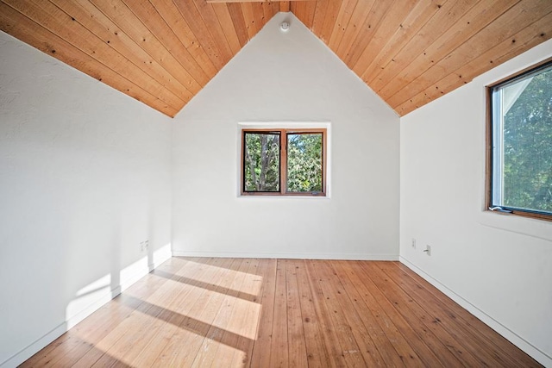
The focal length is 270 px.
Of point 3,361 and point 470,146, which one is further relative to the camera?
point 470,146

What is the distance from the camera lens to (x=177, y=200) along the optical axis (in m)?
3.70

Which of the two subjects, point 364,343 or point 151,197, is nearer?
point 364,343

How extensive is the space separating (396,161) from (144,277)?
11.0 feet

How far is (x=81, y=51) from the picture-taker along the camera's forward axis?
6.33ft

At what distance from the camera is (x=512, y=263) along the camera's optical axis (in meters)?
1.85

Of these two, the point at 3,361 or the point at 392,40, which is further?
the point at 392,40

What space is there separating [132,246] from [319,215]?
87.9 inches

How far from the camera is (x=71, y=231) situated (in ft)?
6.53

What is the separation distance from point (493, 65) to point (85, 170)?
317 centimetres

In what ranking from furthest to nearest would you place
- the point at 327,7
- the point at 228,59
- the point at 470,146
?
the point at 228,59 → the point at 327,7 → the point at 470,146

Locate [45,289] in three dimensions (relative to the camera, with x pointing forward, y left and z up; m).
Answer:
(1.77, 1.49, -0.68)

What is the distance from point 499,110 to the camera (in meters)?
2.06

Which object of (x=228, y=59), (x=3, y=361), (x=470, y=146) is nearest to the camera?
(x=3, y=361)

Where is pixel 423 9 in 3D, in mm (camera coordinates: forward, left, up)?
(2002, -1081, 1273)

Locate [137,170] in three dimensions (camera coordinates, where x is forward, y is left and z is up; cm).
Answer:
(286, 144, 14)

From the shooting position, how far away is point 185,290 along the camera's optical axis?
8.79ft

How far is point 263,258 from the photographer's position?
3.67m

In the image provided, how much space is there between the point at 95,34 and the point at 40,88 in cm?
51

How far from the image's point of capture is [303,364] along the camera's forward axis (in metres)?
1.63

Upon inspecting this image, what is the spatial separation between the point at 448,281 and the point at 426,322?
2.21 feet

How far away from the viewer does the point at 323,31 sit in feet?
11.2

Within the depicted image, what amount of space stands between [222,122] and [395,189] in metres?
2.46
